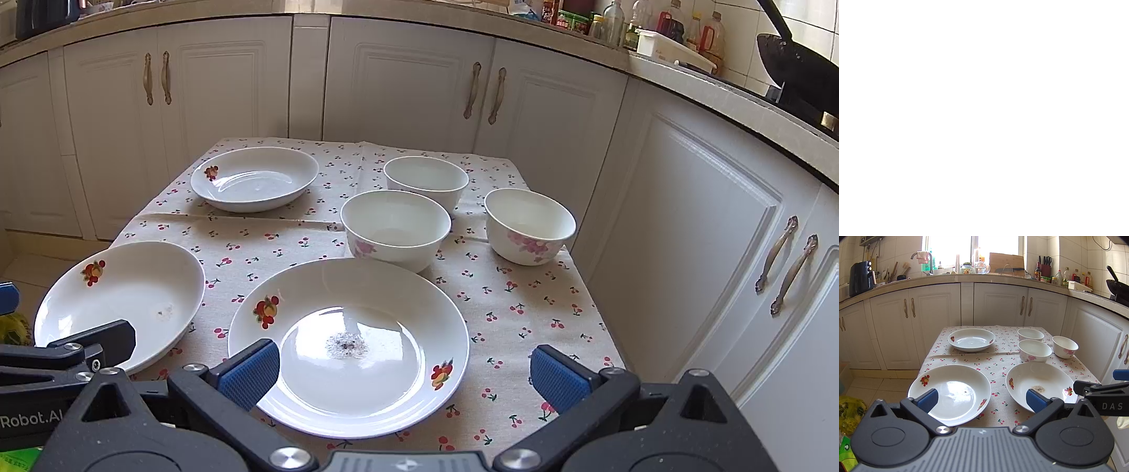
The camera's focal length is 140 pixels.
Give the depth of the table at (965,356) relative to the camera. In cm, please.
45.0 centimetres, roughly.
Could you tell me how far apart the table at (965,356) and the spot at pixel (908,274) really are? In cm, please.
Around 127.6 centimetres, point to point.
Measure the straight-line distance from the spot at pixel (1031,248) to the spot at pixel (996,330). In cm, please.
Straight line: 120.6 centimetres.
The spot at pixel (1012,310) from the spot at pixel (989,339), distance? In cm, please.
approx 50.2 centimetres
Camera-to-spot at pixel (1044,365) range? In cm, please.
35.6 centimetres from the camera.
what depth is the spot at pixel (996,330) at
In cm, please.
66.2 centimetres.
Would you say the spot at pixel (1031,248) or the spot at pixel (989,339) is farther from the camera?
The spot at pixel (1031,248), by depth.
The spot at pixel (908,274) is how far from the camera? In cm, please.
I'd say 105.2 centimetres.
